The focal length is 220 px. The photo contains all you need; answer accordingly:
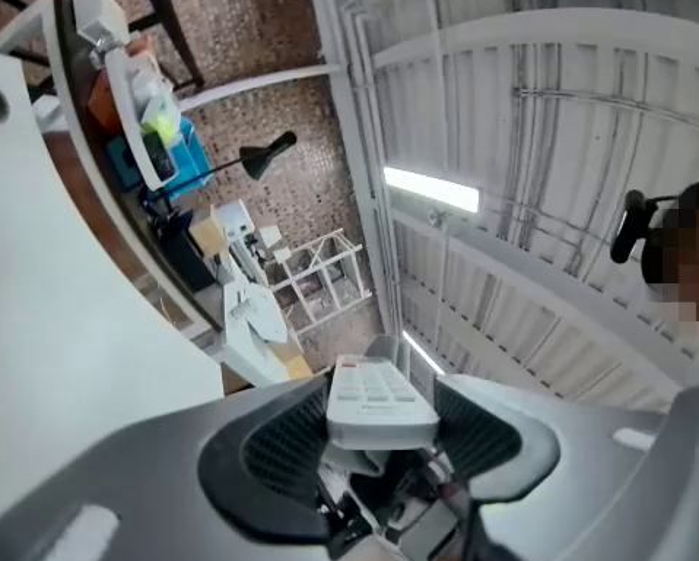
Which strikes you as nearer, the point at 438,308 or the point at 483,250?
the point at 483,250

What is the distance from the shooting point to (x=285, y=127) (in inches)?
87.33

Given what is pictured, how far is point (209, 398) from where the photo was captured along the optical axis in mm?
431

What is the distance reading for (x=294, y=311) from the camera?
11.629 ft

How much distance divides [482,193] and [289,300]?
2981mm

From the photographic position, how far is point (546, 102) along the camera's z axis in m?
0.914

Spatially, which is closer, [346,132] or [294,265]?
[346,132]

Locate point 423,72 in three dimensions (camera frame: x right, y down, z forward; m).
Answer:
(0.689, -2.072, 1.598)

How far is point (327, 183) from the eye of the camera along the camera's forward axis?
2.813 meters

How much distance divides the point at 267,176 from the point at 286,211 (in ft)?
1.661

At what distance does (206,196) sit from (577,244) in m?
3.652

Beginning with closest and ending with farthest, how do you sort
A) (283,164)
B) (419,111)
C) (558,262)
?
1. (558,262)
2. (419,111)
3. (283,164)

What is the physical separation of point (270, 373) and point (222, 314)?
1.136 feet

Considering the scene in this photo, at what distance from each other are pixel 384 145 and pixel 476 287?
2317mm

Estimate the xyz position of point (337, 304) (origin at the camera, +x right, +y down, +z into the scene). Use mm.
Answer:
(-172, 352, 3225)

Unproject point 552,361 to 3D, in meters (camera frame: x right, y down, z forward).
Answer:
(2.267, 0.963, 1.843)

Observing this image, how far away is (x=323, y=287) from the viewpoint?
142.00 inches

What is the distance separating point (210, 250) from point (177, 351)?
0.347m

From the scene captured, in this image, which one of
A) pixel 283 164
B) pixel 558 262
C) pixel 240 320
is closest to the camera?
pixel 240 320

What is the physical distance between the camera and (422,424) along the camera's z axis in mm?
72

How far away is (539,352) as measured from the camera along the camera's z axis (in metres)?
1.989

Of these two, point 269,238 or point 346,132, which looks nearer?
point 269,238

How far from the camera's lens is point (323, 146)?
2524 millimetres
